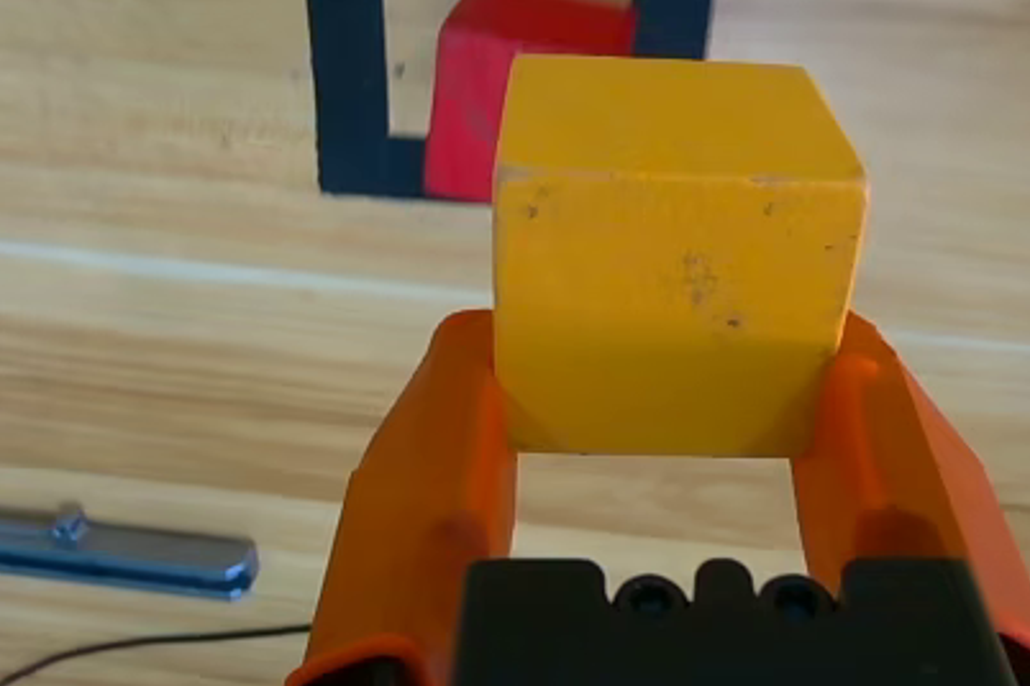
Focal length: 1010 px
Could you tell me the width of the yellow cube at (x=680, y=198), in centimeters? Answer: 4.3 cm
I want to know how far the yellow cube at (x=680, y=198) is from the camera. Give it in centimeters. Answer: 11.5 cm
